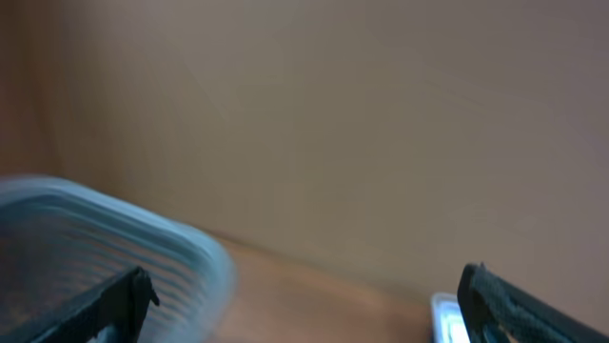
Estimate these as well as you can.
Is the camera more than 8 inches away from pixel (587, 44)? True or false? true
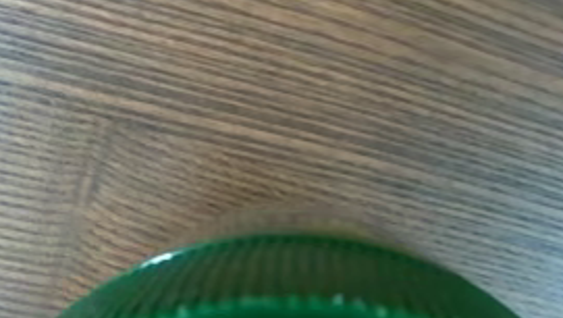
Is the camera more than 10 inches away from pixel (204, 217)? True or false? false
